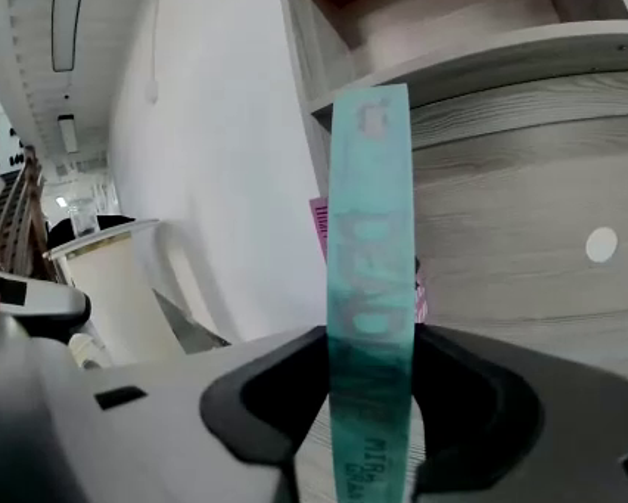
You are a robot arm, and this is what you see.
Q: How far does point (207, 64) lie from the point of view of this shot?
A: ~51.2 cm
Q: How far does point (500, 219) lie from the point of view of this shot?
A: ~22.1 cm
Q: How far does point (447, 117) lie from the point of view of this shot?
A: ~20.9 cm
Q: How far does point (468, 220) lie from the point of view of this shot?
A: ~25.0 cm
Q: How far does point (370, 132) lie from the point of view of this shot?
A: ~8.5 cm
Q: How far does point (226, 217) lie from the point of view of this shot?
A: ~66.4 cm
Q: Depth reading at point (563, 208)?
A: ~16.1 cm
